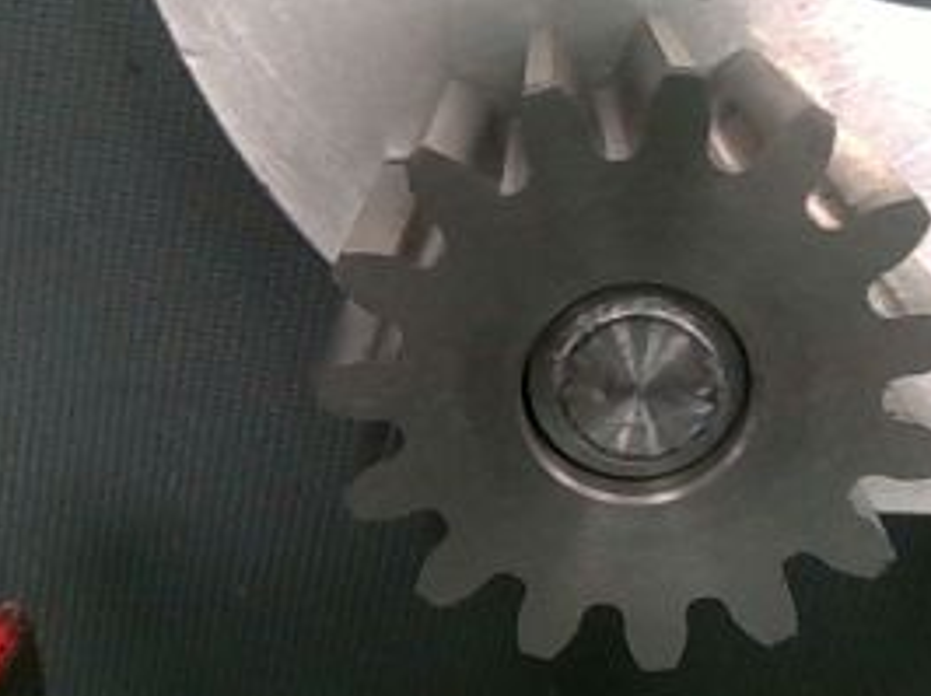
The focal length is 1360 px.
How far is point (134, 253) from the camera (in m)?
0.119
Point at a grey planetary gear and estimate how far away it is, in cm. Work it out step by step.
Location: (638, 313)
Opposite edges: (459, 599), (825, 117)
Size in pixels = √((825 - 459)² + (599 - 117)²) = 605 px
True size ≈ 3.9 cm
Depth = focal length · true size / size in pixels = 1360 · 3.9 / 605 = 8.8 cm
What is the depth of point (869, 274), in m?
0.082
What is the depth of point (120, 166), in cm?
11.7
